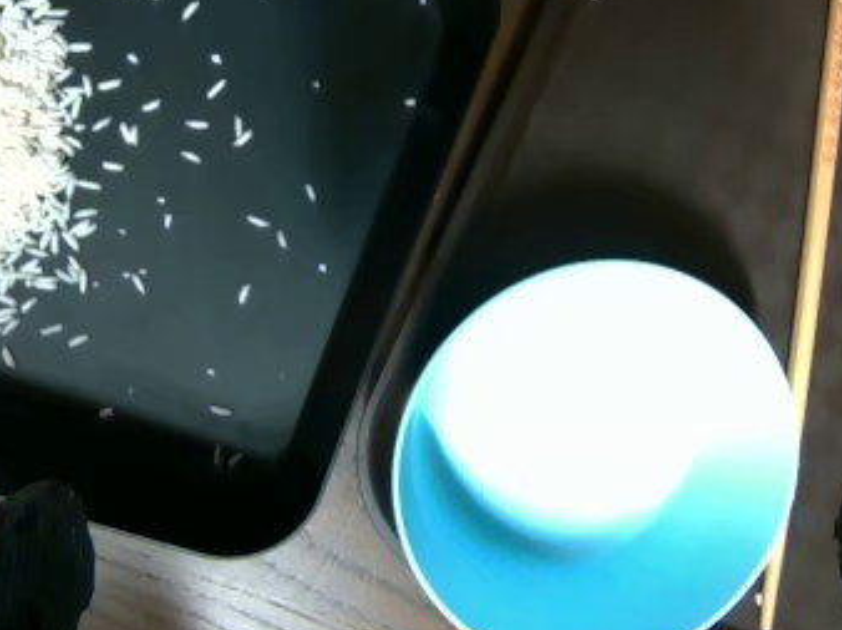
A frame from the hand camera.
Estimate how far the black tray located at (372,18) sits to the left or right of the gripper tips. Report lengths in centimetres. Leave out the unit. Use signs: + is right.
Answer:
-3
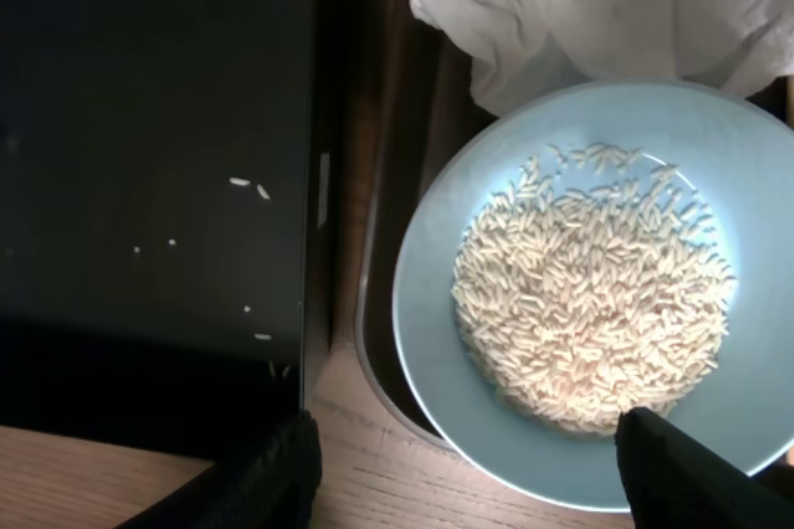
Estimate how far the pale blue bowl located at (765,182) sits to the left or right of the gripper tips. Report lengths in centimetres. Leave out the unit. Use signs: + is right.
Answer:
8
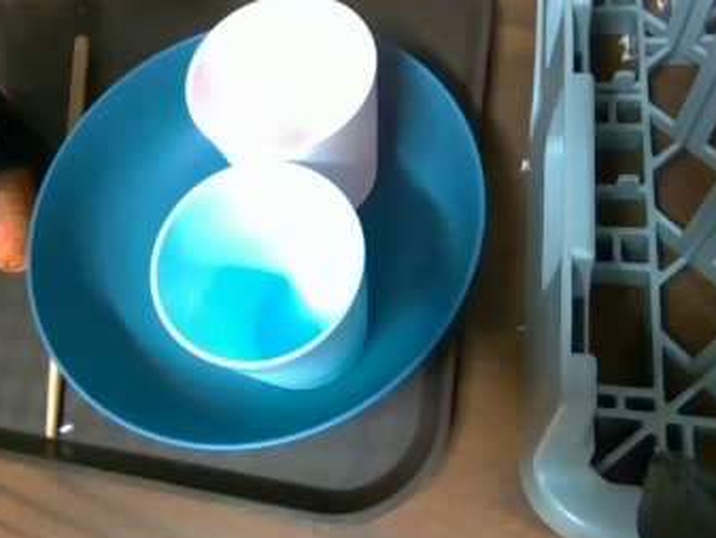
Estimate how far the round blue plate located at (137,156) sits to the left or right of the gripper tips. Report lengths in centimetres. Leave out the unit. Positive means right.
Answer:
-8
